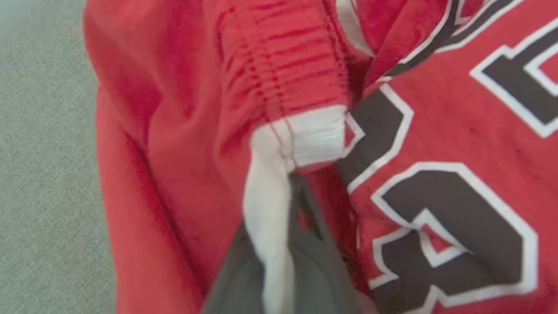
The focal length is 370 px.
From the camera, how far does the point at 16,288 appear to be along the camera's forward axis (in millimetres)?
195

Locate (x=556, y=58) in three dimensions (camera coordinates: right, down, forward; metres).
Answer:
(0.072, -0.026, 0.093)

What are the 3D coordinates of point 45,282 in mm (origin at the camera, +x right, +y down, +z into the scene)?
(-124, 67, 193)

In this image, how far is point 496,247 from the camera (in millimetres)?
86

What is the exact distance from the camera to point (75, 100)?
0.711ft

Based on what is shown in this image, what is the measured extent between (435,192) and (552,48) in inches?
1.92

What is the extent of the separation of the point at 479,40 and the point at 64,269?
0.700 feet

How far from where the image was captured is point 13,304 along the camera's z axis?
194 millimetres

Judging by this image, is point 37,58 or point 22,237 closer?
point 22,237

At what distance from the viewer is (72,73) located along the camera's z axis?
223mm

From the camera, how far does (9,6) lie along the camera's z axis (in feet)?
1.195

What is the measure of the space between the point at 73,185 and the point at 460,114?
195 millimetres

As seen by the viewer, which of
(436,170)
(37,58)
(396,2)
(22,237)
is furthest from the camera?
(37,58)

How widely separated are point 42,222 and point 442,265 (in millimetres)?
203

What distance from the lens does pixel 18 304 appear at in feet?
0.633

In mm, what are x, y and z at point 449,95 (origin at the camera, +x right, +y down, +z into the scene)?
(48, -17, 102)

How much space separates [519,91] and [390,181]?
0.131 ft

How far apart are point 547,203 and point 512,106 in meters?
0.025

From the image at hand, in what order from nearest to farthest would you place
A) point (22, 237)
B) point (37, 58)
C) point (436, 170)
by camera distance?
point (436, 170) < point (22, 237) < point (37, 58)

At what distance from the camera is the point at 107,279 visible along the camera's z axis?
0.187 metres

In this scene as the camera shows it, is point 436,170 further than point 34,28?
No

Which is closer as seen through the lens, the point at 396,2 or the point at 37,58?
the point at 396,2

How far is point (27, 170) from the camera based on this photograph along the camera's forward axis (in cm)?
21.1
